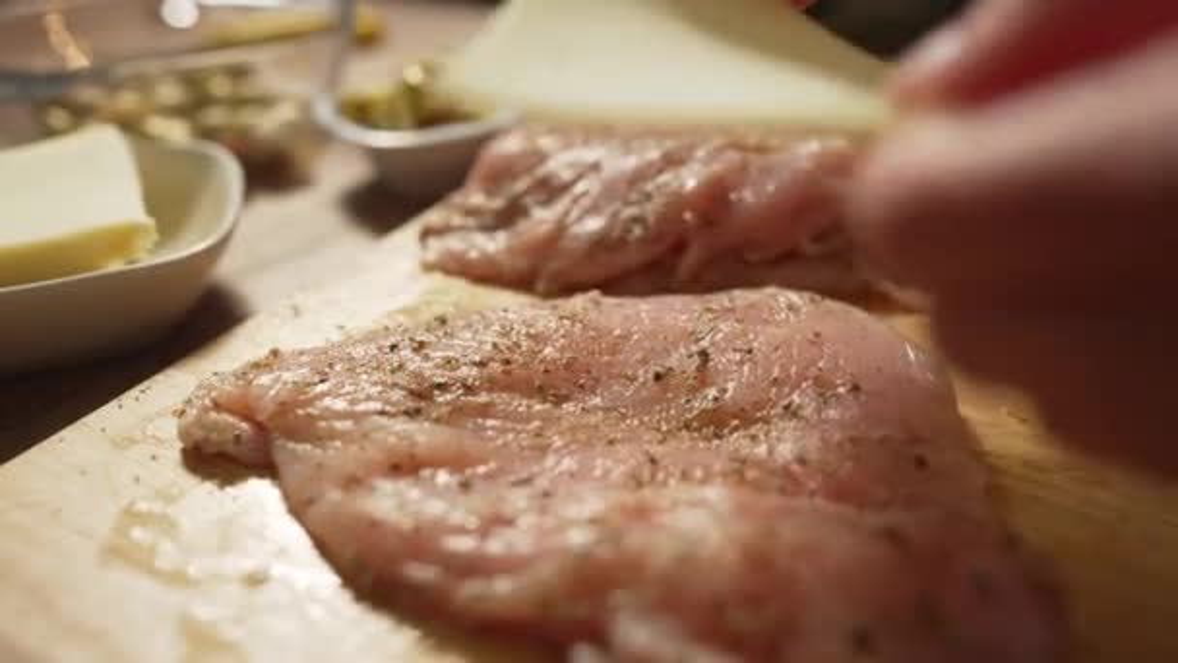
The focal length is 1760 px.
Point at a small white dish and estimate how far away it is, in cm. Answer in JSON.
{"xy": [417, 150], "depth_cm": 69.1}
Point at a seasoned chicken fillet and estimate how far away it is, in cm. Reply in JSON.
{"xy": [650, 214], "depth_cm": 59.6}
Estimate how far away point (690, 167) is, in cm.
60.1
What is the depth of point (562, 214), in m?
0.610
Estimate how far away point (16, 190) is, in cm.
59.8
